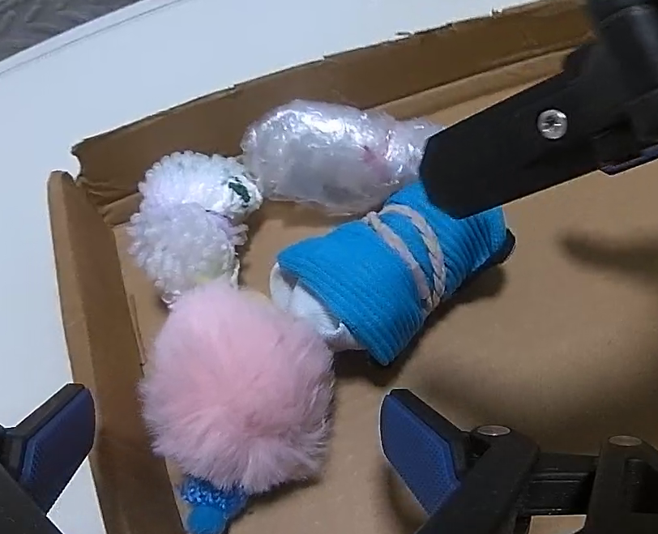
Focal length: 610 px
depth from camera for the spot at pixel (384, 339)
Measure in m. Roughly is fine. 0.19 m
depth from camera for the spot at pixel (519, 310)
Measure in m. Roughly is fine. 0.23 m
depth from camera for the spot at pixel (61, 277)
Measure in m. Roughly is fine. 0.20 m
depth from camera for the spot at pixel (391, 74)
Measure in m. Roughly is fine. 0.27 m
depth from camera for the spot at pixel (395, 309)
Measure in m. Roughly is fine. 0.19 m
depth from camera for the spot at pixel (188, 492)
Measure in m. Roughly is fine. 0.19 m
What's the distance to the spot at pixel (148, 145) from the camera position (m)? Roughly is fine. 0.25 m
